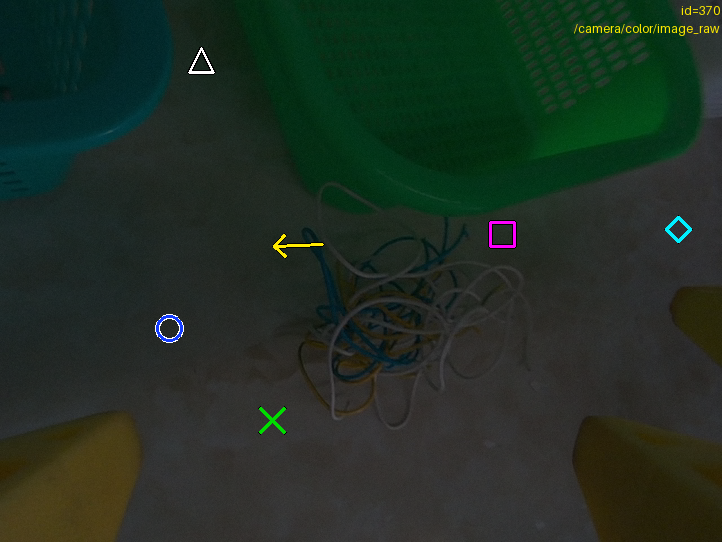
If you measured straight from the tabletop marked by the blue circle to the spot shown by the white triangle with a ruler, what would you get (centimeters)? Looks like 14.5 cm.
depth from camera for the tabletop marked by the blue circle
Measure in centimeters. Its depth is about 19.8 cm.
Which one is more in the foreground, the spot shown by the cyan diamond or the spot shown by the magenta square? The spot shown by the magenta square, it seems.
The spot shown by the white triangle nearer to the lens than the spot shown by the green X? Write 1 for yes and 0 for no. 0
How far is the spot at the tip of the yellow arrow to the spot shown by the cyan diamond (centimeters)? Best guess: 36.4 cm.
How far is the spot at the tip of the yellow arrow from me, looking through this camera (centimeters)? Looks like 22.9 cm.
